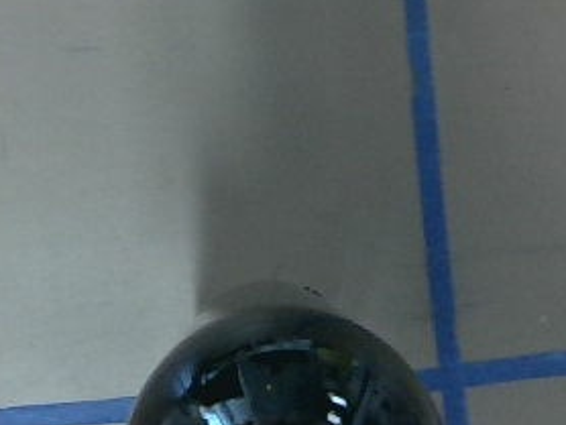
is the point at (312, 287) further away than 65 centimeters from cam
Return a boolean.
False
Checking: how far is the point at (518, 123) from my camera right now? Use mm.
Around 414 millimeters.
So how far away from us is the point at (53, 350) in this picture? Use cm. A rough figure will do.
Around 40 centimeters.
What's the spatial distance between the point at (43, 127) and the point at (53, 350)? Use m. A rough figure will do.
Around 0.10 meters.
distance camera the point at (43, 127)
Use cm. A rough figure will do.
Around 40 centimeters.
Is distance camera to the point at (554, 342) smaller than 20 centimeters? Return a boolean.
False
